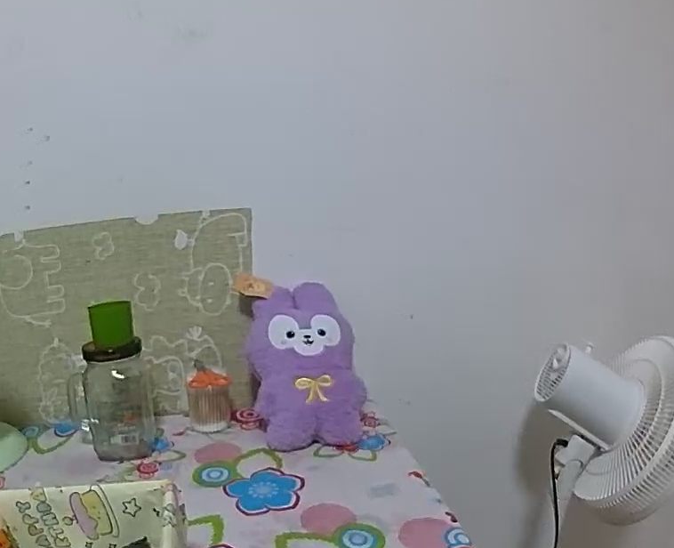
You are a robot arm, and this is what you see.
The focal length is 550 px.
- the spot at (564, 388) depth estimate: 0.69 meters
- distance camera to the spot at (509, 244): 0.83 meters
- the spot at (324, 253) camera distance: 0.76 meters
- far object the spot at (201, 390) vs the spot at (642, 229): The spot at (642, 229)
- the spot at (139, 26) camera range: 0.66 meters
